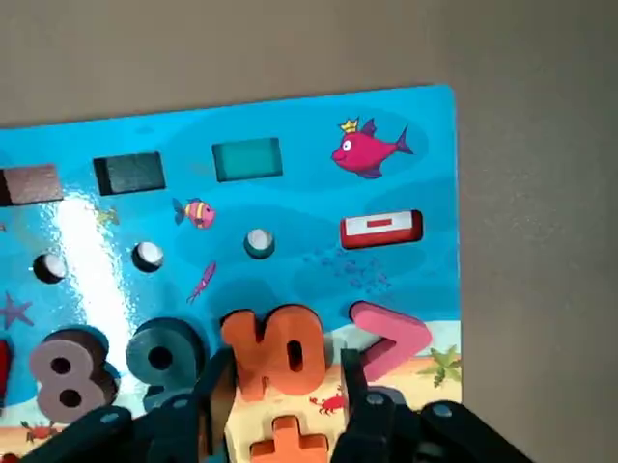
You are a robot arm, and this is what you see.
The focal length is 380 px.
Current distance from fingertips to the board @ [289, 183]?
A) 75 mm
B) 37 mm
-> A
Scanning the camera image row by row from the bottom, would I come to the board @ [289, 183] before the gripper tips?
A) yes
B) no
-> B
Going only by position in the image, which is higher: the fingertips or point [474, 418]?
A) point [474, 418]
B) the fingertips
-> B
